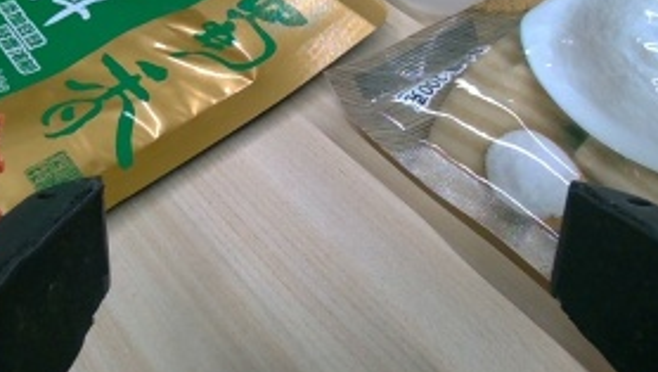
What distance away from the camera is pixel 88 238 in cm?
7.8

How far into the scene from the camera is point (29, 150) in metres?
0.149

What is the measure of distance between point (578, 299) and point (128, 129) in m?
0.130

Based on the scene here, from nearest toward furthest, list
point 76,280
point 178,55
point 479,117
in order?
point 76,280
point 479,117
point 178,55

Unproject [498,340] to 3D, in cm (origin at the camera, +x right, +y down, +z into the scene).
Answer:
(4.3, 3.9, 13.8)

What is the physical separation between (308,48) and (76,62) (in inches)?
3.19

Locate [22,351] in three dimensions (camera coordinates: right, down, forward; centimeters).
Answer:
(-3.8, 2.1, 6.1)

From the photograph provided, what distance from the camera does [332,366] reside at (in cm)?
13.1

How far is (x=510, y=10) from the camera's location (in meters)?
0.182

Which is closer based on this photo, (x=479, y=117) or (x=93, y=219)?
(x=93, y=219)

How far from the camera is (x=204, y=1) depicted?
19.0 cm

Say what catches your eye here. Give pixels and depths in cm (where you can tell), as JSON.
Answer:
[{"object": "green bag", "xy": [13, 55], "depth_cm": 16.6}, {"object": "clear pouch", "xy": [607, 79]}]

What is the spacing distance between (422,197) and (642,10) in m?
0.096

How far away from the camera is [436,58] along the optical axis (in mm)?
170

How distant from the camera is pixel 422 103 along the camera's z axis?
0.528 ft

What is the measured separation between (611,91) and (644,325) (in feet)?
0.328

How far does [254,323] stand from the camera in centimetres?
13.5

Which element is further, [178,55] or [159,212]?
[178,55]
